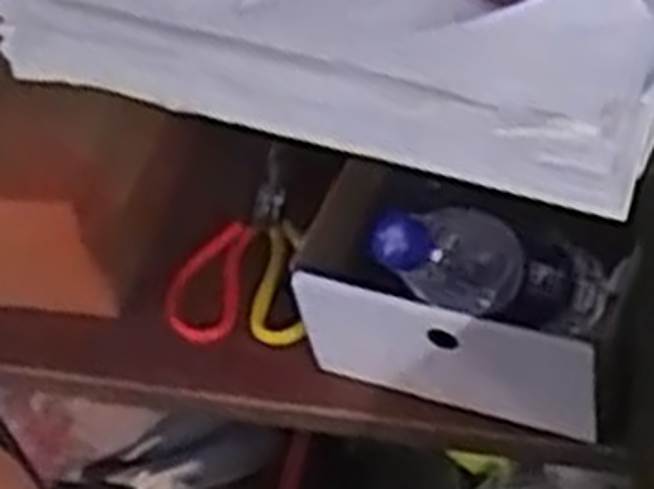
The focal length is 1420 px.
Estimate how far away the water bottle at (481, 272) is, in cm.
84.9
